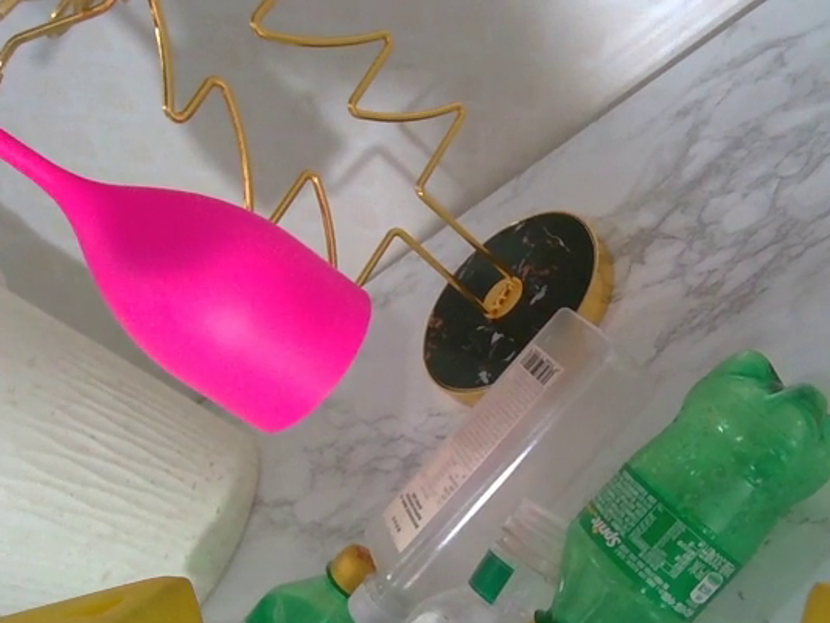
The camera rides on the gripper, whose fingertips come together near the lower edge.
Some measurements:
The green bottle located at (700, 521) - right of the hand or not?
yes
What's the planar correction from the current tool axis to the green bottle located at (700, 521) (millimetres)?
right by 73 millimetres; down by 69 millimetres
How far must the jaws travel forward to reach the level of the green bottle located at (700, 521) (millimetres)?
approx. 113 millimetres
